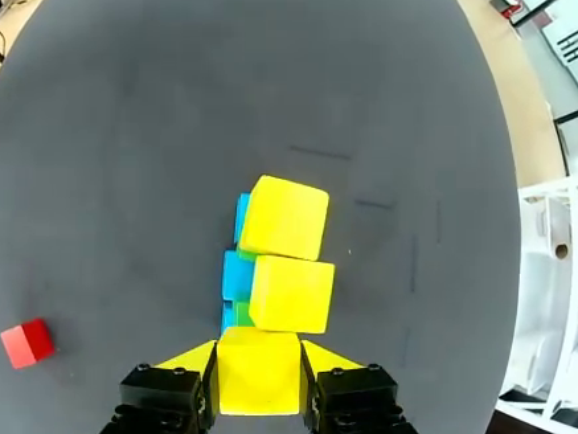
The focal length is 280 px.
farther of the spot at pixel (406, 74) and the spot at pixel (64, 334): The spot at pixel (406, 74)
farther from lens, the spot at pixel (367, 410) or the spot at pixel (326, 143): The spot at pixel (326, 143)
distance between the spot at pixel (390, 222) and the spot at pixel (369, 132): 3.2 in
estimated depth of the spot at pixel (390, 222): 9.0 in
